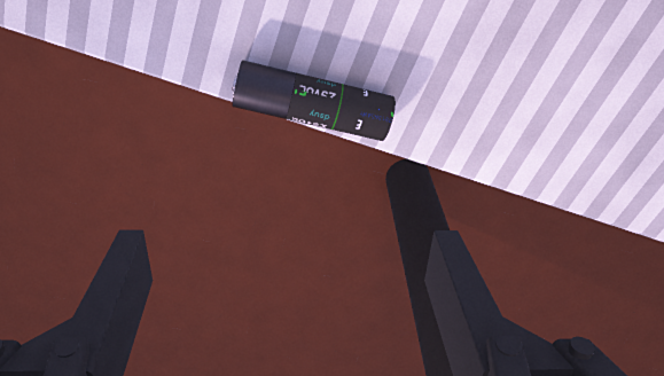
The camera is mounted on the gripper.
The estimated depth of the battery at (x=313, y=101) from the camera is 0.2 meters.
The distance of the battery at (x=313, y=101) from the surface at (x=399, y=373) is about 1.3 meters.
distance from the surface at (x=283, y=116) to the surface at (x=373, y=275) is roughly 1.0 meters
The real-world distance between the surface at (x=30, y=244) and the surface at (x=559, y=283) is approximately 1.2 meters.
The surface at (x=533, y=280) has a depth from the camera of 1.3 meters.
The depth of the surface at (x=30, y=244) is 1.2 meters.
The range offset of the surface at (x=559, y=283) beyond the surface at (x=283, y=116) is 1.0 meters.
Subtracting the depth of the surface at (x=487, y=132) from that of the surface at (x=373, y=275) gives 1.0 meters.
